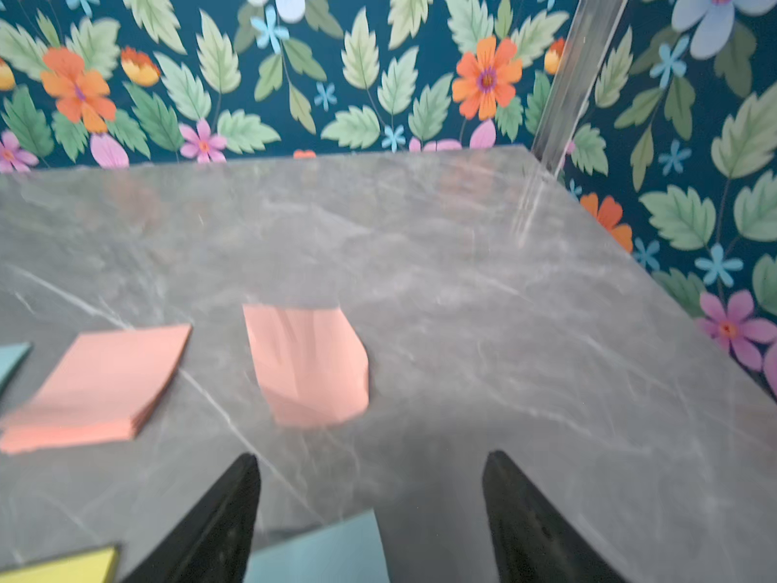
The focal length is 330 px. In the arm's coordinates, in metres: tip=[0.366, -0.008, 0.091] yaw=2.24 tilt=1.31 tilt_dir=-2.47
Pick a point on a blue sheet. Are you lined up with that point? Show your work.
Blue sheet: pixel (339, 553)
Going straight down, the gripper lands at: (366, 545)
Offset right in the image ≈ -0.012 m
Offset up in the image ≈ -0.003 m
Image right, in the arm's axes = (cos(yaw), sin(yaw)) = (cos(2.24), sin(2.24)) = (-0.620, 0.784)
Image up, in the arm's axes = (-sin(yaw), cos(yaw)) = (-0.784, -0.620)
Move = offset right · image right + offset up · image up = -0.012 · (-0.620, 0.784) + (-0.003) · (-0.784, -0.620) = (0.010, -0.008) m
New position = tip + move = (0.366, -0.008) + (0.010, -0.008) = (0.376, -0.016) m
Distance to move = √(0.010² + (-0.008)²) = 0.013 m
Lined up (within 0.02 m)? 0.013 < 0.02, so yes
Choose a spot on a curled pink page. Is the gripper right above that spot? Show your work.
Curled pink page: pixel (306, 349)
Going straight down, the gripper lands at: (366, 545)
Offset right in the image ≈ -0.037 m
Offset up in the image ≈ 0.095 m
Image right, in the arm's axes = (cos(yaw), sin(yaw)) = (cos(2.24), sin(2.24)) = (-0.620, 0.784)
Image up, in the arm's axes = (-sin(yaw), cos(yaw)) = (-0.784, -0.620)
Move = offset right · image right + offset up · image up = -0.037 · (-0.620, 0.784) + 0.095 · (-0.784, -0.620) = (-0.052, -0.088) m
New position = tip + move = (0.366, -0.008) + (-0.052, -0.088) = (0.314, -0.096) m
Distance to move = √((-0.052)² + (-0.088)²) = 0.102 m
Lined up (within 0.02 m)? 0.102 ≥ 0.02, so no
